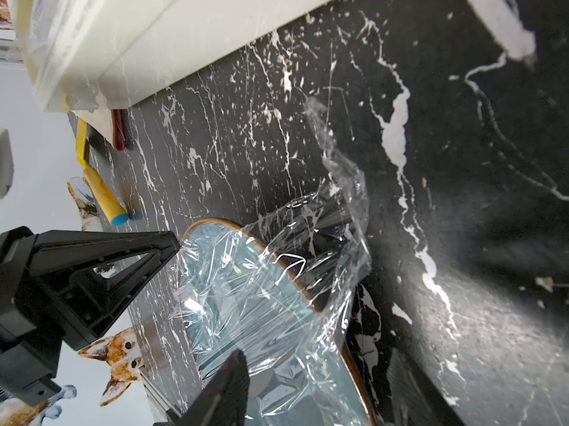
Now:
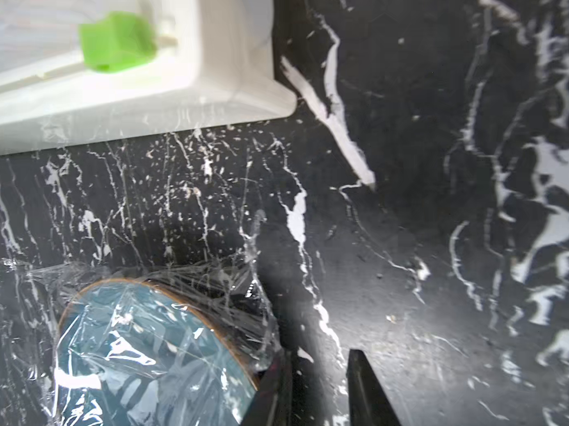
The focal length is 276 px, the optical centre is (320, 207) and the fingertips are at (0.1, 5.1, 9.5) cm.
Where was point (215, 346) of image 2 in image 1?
[295, 293]
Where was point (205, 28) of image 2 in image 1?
out of view
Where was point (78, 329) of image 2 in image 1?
[193, 264]
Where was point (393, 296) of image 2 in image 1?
[553, 247]
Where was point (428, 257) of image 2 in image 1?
out of view
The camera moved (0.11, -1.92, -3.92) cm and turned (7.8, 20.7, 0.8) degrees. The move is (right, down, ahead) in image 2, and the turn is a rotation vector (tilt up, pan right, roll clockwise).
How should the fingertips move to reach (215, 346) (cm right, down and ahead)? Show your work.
In image 1: (295, 293)
Lens distortion: small
Without the rotation = (295, 293) rotated by (-7.8, -20.7, -0.8) degrees = (183, 350)
Parallax in x = 183 − 215 = -32 px
Pixels from centre = 183 − 320 = -137 px
Depth = (focal length × move right − pixels from centre × move ahead) ÷ parallax = (276 × 0.11 − (-137) × (-3.92)) ÷ (-32) = (30.36 − 537.04) ÷ (-32) = -506.68 ÷ (-32) = 15.8 cm
Right of the camera ≈ -6.0 cm
Down from the camera ≈ 7.4 cm
Offset = (right, down, depth) − fingertips = (-6.0, 7.4, 15.8) − (0.1, 5.1, 9.5) = (-6.1, 2.3, 6.3) cm
If I closed now, would that point be between the fingertips? no
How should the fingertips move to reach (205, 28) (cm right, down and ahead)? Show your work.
In image 1: out of view, so can't triangulate
Depth ≈ 8.2 cm
Right of the camera ≈ -3.4 cm
Down from the camera ≈ -5.0 cm
Offset = (right, down, depth) − fingertips = (-3.4, -5.0, 8.2) − (0.1, 5.1, 9.5) = (-3.5, -10.1, -1.3) cm
If I closed now, would that point be between the fingertips? no
